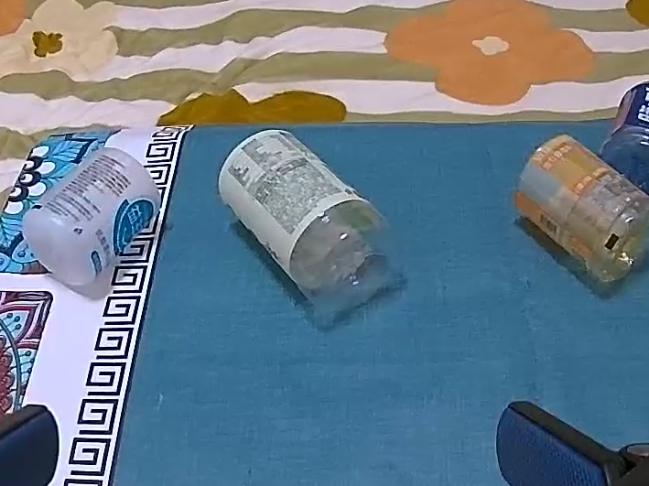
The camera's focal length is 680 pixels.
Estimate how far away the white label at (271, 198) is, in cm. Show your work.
True span ≈ 5.8 cm
Edges: (244, 224), (316, 156)
Apparent span = √((316 − 244)² + (224 − 156)²) = 99 px
Distance = focal length × true span ÷ apparent span = 680 × 5.8 ÷ 99 = 39.8 cm
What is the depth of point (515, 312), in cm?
38.5
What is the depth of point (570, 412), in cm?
33.7
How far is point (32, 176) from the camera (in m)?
0.52
